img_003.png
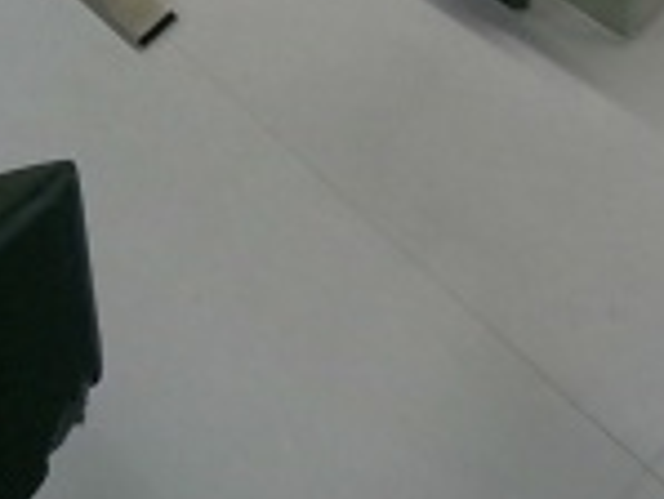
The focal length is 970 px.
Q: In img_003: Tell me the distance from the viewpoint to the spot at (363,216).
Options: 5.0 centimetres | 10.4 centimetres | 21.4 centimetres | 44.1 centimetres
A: 21.4 centimetres
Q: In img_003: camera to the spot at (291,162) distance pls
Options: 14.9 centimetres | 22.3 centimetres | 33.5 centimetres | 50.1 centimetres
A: 22.3 centimetres
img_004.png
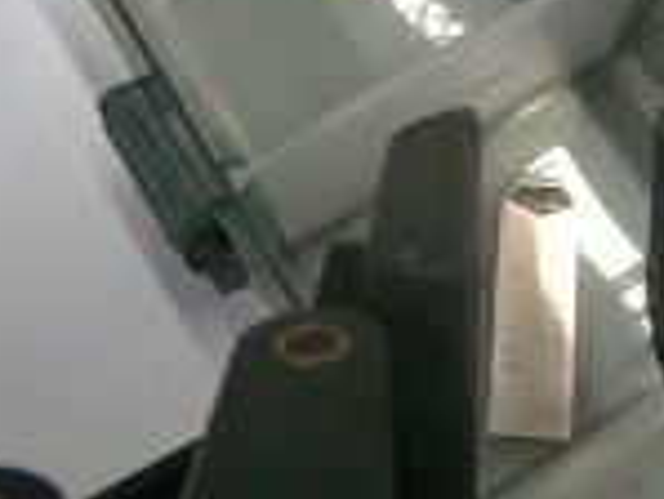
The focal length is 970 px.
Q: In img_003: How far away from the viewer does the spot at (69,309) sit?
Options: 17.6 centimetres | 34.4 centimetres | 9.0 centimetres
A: 9.0 centimetres
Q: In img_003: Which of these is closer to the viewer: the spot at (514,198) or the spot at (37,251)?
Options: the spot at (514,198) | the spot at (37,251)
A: the spot at (37,251)
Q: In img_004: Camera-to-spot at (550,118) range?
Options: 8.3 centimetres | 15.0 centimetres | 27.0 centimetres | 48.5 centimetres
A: 15.0 centimetres
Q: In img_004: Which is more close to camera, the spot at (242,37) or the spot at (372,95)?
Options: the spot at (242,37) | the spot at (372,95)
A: the spot at (372,95)
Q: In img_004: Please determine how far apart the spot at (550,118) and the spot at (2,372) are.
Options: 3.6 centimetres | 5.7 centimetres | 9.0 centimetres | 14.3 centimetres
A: 9.0 centimetres
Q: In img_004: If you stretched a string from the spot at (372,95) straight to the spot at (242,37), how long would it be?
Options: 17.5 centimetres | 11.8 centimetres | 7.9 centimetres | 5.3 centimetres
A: 5.3 centimetres
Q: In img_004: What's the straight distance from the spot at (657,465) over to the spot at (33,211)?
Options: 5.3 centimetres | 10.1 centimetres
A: 10.1 centimetres
